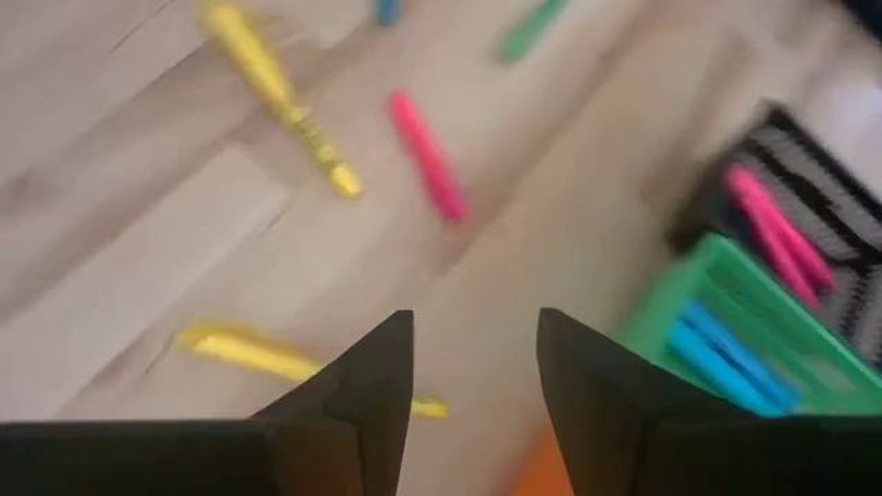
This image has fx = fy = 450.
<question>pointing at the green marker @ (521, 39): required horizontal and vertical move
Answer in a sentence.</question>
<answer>Move the gripper 1.9 in right and 3.3 in up.</answer>
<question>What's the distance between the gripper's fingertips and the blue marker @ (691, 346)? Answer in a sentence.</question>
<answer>It's 8.8 in.</answer>
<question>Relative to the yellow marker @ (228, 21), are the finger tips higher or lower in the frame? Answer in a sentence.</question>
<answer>The finger tips are lower in the frame.</answer>
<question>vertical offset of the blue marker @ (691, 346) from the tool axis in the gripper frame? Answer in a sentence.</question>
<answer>The up/down offset of the blue marker @ (691, 346) from the tool axis, in gripper coordinates, is 3.8 in down.</answer>
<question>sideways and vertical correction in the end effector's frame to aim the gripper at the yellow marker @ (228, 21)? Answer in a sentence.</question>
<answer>The in-plane displacement from the gripper axis to the yellow marker @ (228, 21) amounts to 4.9 in left and 3.5 in up.</answer>
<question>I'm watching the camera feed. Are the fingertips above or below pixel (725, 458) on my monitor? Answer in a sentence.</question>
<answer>In the image, the fingertips are above pixel (725, 458).</answer>
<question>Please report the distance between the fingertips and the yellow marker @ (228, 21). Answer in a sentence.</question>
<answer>It measures 9.2 in.</answer>
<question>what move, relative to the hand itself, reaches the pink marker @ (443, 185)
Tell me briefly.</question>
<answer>0.3 in left, 0.0 in up and 6.3 in forward, gripper frame.</answer>
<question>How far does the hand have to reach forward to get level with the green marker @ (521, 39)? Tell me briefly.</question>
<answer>9.5 in from the fingertips.</answer>
